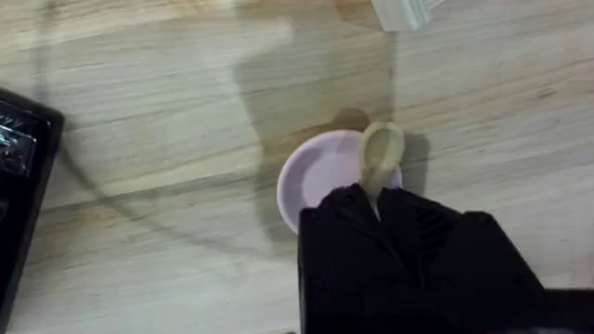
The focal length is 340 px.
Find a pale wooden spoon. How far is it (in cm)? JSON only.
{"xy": [380, 159], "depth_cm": 20.3}
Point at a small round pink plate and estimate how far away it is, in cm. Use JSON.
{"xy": [311, 181], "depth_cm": 21.2}
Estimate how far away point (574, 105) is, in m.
0.215
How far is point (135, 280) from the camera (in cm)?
24.0
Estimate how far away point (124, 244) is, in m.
0.228
